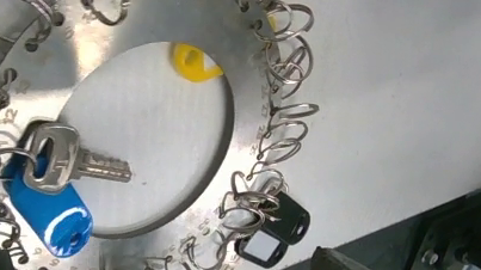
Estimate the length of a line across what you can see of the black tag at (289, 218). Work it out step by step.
Real size ≈ 2.2 cm
Edge pixels: (279, 239), (297, 203)
Apparent size = √((297 − 279)² + (239 − 203)²) = 40 px
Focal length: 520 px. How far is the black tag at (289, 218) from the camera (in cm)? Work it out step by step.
Distance = focal length × real size ÷ apparent size = 520 × 2.2 ÷ 40 = 28.6 cm
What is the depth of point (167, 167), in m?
0.23
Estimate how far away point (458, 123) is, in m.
0.36
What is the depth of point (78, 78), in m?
0.18
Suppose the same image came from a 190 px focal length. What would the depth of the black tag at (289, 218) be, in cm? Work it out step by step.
Distance = focal length × real size ÷ apparent size = 190 × 2.2 ÷ 40 = 10.5 cm
